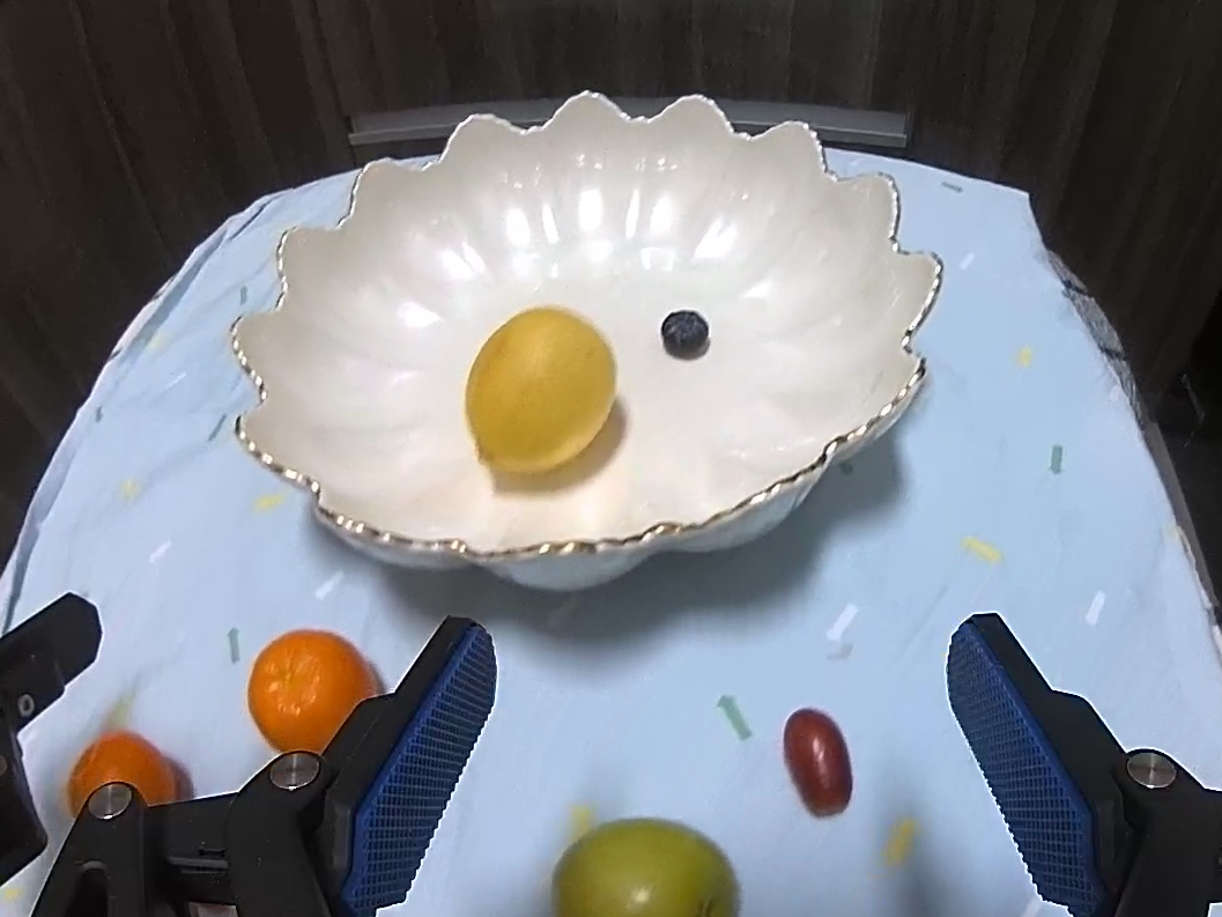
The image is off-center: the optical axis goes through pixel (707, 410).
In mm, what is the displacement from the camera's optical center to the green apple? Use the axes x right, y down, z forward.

(-17, 108, 141)

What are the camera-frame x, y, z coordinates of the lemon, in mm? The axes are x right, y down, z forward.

(-62, -15, 241)

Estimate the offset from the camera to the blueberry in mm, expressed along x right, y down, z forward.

(-14, -40, 302)

